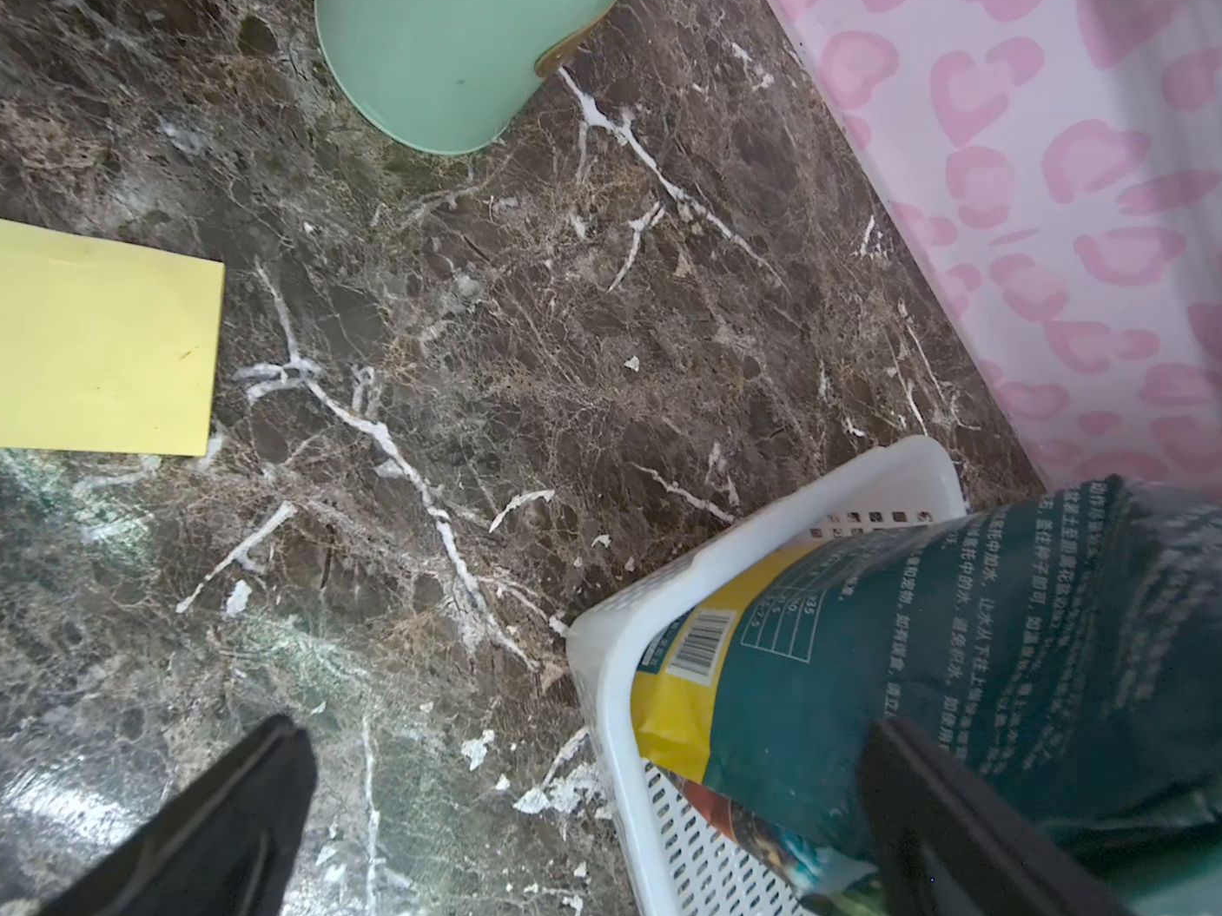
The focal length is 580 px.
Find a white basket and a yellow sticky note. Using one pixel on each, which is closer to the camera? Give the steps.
White basket: at (705, 889), depth ≈ 35.7 cm
Yellow sticky note: at (86, 321), depth ≈ 21.7 cm
Comparison: 21.7 < 35.7
Closer to the camera: yellow sticky note
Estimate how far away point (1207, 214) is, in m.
0.417
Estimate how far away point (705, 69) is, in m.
0.408
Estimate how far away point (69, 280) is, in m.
0.216
